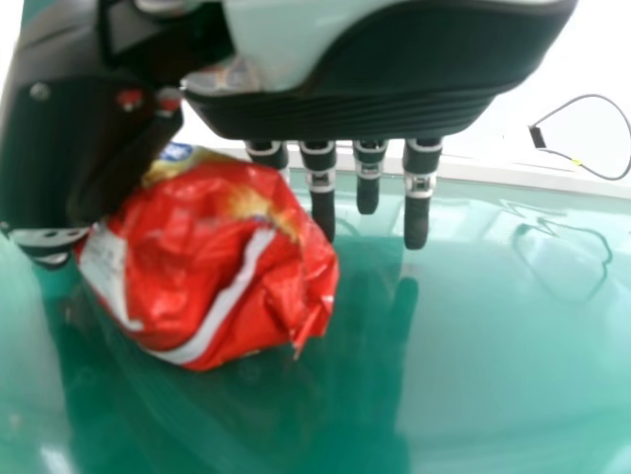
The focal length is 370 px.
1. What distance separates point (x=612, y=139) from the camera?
44.1 cm
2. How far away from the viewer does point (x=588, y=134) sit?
43.9 cm
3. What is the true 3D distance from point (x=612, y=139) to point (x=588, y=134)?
4.9 cm
